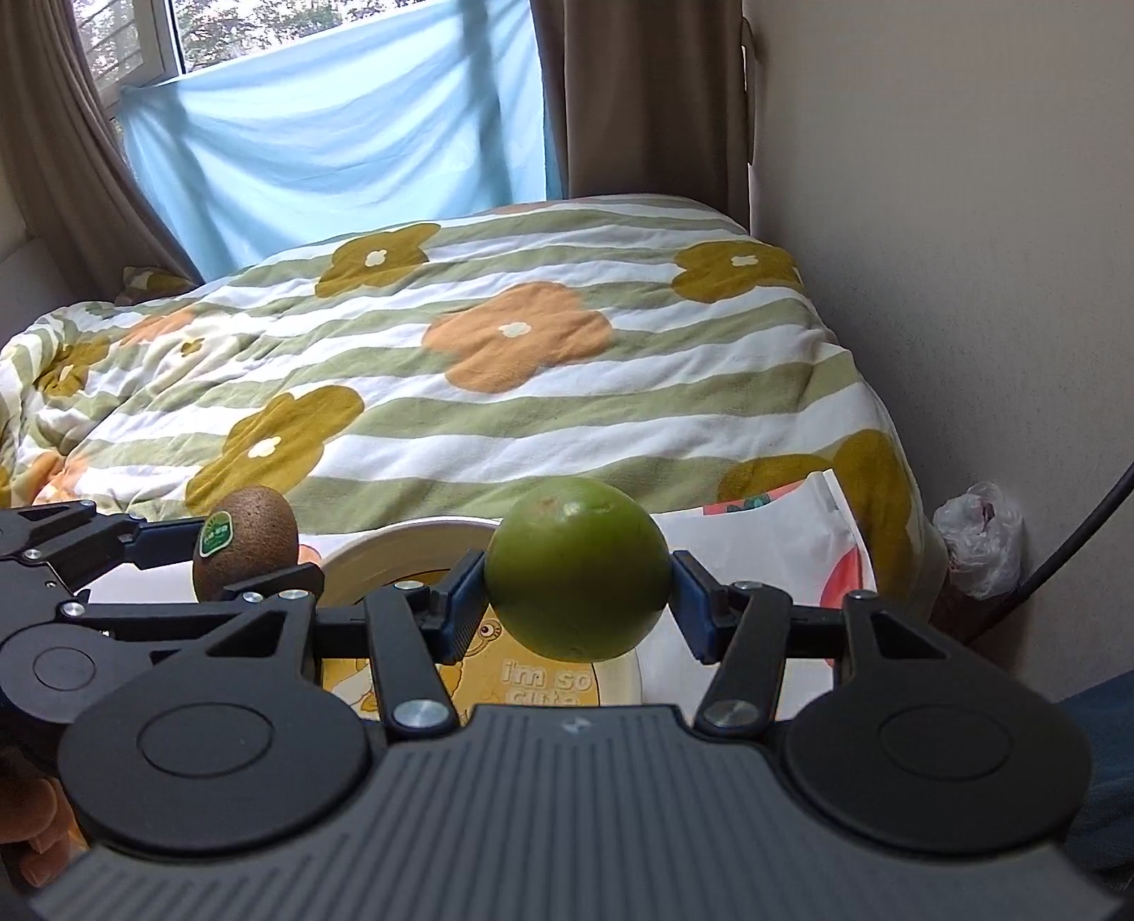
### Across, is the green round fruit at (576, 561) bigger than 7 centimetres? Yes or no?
no

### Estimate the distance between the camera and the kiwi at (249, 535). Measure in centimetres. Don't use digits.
seventeen centimetres

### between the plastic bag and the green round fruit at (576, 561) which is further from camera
the plastic bag

